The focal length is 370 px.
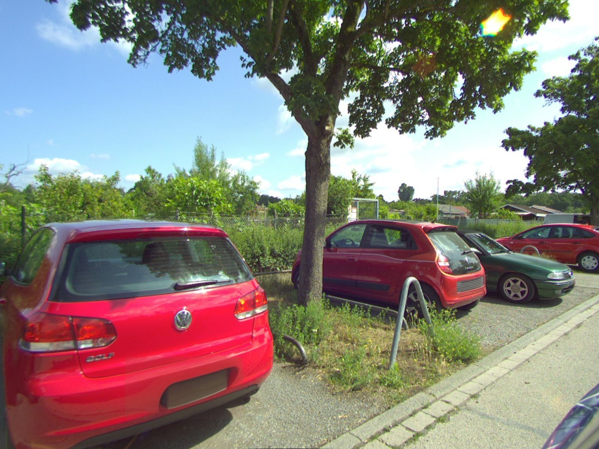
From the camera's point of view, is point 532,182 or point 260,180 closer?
point 260,180

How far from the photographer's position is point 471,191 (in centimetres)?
3094

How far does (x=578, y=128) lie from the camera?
622 inches

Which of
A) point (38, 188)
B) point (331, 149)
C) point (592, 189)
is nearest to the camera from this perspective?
point (331, 149)

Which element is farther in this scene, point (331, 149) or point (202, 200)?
point (202, 200)

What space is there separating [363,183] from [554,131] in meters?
9.55

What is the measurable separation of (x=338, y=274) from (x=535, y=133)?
17310 millimetres

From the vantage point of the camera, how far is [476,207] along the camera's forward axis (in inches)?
1190

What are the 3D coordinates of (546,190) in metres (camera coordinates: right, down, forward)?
(11.81, -1.59, 18.06)

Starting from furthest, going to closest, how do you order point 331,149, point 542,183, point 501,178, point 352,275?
point 501,178 > point 542,183 > point 352,275 > point 331,149

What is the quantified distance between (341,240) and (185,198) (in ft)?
24.4

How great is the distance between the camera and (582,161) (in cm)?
1504

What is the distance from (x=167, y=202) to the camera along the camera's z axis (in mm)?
12835

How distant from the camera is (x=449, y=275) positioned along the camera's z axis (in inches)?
216

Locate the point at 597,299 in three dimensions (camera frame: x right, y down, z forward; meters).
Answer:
(5.72, 1.40, 7.32)

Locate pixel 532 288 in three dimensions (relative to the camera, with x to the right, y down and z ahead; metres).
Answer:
(4.33, 1.14, 7.04)

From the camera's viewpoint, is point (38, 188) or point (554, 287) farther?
point (38, 188)

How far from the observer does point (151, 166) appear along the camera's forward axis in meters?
18.0

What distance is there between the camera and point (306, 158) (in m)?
5.22

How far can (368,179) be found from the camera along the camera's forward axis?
72.0ft

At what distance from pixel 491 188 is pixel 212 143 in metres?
23.1

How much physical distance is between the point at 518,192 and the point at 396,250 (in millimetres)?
16542

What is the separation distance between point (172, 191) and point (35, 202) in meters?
4.25
